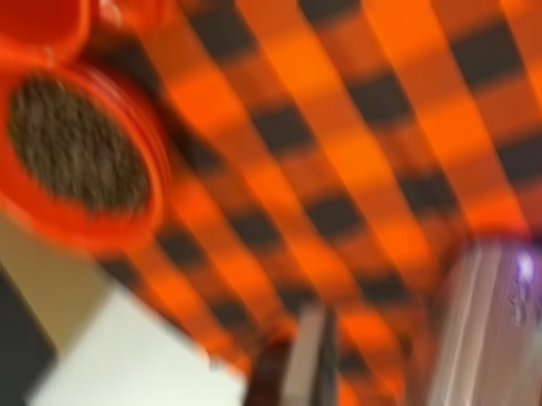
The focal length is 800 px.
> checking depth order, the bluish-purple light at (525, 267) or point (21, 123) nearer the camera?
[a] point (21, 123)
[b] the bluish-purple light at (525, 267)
b
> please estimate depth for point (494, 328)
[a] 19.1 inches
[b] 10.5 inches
a
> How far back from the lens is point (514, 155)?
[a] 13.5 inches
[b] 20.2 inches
b
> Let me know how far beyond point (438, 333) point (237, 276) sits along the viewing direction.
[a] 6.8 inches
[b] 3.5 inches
a
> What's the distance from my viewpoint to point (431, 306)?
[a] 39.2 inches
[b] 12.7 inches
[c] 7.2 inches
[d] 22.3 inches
d
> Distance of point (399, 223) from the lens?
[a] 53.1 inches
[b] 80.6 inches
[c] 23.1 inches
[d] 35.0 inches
c
